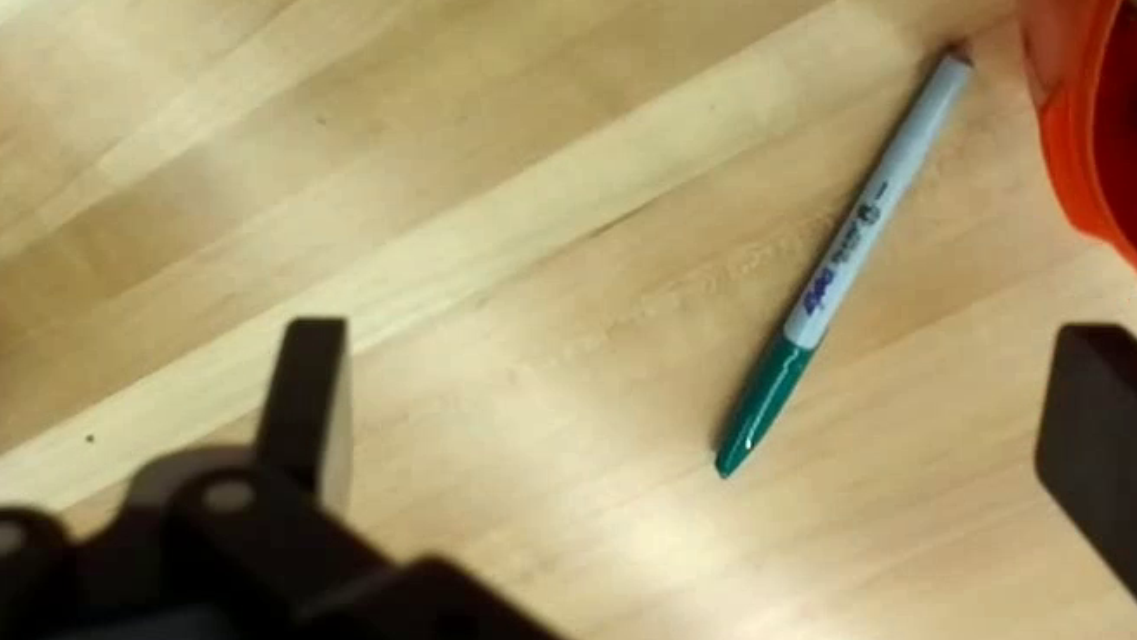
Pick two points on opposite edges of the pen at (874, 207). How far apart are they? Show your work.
True span ≈ 13.6 cm
Opposite edges: (719, 470), (964, 57)
Span in pixels = √((964 − 719)² + (470 − 57)²) = 480 px
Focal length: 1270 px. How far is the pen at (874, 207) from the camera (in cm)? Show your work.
Distance from the camera = focal length × true span ÷ span in pixels = 1270 × 13.6 ÷ 480 = 36.0 cm
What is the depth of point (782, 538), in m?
0.399
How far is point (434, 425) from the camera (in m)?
0.376
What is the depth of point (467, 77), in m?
0.325
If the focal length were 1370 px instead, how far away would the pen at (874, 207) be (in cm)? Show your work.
Distance from the camera = focal length × true span ÷ span in pixels = 1370 × 13.6 ÷ 480 = 38.8 cm
